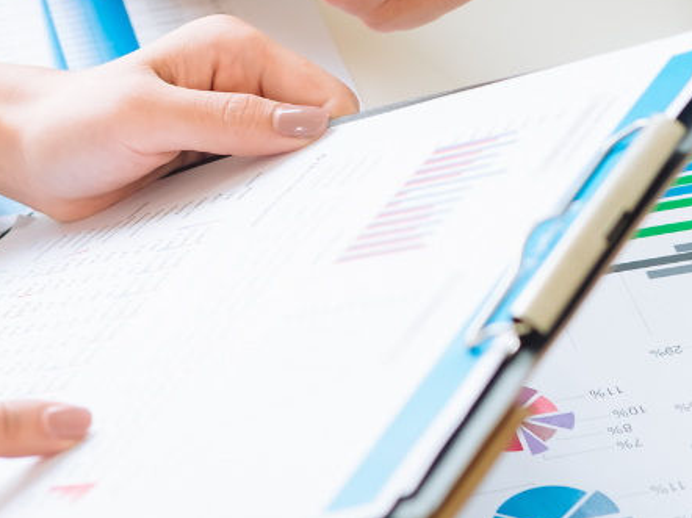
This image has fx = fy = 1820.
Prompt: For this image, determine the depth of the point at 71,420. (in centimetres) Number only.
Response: 50.9

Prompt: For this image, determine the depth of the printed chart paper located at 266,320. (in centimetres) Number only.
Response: 51.8

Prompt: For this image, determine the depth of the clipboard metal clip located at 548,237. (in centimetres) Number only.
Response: 49.7

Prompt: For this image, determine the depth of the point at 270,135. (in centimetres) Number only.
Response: 61.9

